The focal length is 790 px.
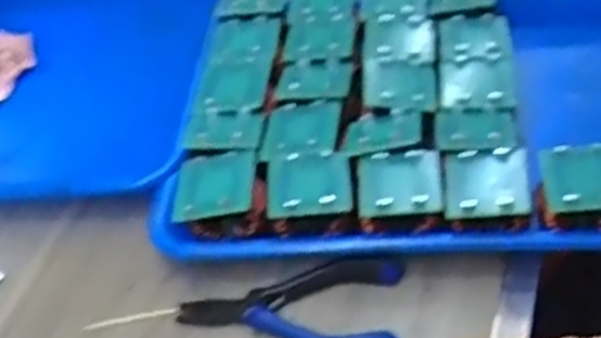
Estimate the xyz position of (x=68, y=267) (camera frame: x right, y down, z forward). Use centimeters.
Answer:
(-14.0, 6.1, 50.0)

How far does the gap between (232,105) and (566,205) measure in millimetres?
221

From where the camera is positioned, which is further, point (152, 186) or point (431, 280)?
point (152, 186)

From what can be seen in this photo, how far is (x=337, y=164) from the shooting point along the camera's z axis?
46.4cm

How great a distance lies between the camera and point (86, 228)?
513mm

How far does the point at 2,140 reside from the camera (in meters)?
0.609

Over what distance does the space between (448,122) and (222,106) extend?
14.5 centimetres

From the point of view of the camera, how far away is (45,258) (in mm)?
508

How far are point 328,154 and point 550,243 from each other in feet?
0.453

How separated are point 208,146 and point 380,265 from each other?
0.125 meters

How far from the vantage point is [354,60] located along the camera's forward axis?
21.24 inches

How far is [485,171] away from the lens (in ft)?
1.449

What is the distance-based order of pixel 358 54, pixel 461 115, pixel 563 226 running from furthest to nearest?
pixel 358 54
pixel 461 115
pixel 563 226

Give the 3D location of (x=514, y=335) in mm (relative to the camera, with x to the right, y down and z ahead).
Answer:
(118, 92, 424)

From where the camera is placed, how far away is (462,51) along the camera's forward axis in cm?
53.5

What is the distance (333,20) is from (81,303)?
0.837ft

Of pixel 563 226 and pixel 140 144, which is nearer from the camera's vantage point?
pixel 563 226

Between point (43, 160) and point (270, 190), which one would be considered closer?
point (270, 190)

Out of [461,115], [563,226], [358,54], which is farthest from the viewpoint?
[358,54]

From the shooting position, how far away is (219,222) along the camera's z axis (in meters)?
0.481

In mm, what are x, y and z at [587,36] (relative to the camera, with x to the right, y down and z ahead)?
(218, -102, 587)

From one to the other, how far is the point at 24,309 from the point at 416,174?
24.8cm

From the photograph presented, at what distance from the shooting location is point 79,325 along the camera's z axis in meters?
0.477
